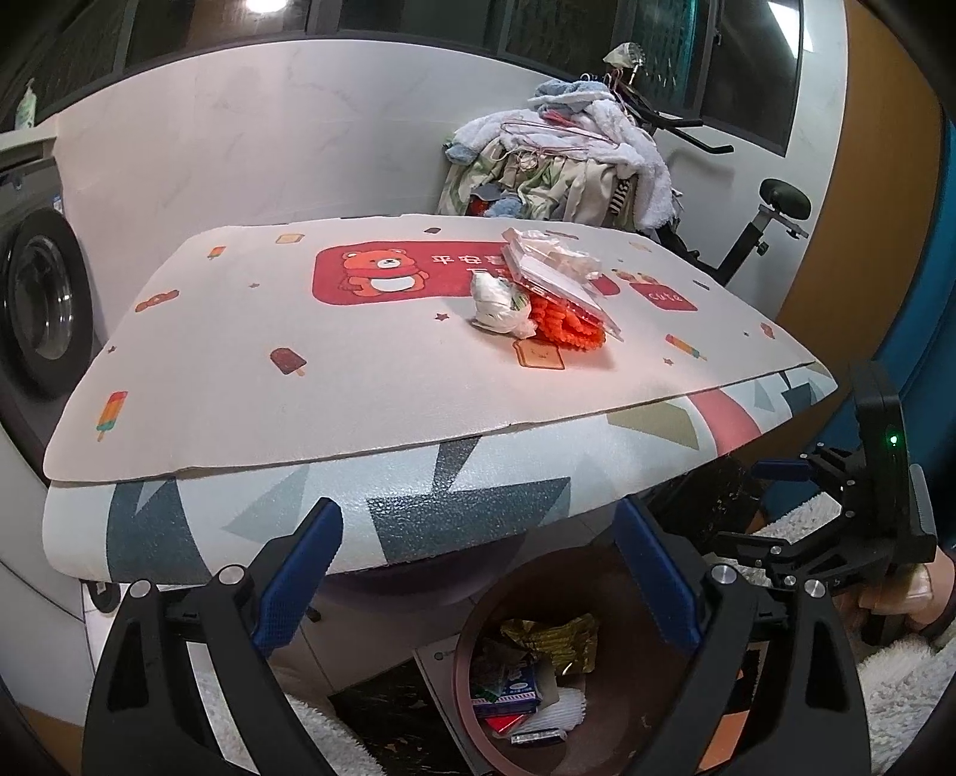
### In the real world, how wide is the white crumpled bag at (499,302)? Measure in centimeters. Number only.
5.0

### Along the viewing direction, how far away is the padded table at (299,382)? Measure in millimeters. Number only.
240

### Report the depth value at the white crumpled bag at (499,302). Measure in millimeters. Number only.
289

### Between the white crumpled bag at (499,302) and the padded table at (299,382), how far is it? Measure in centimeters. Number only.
16.6

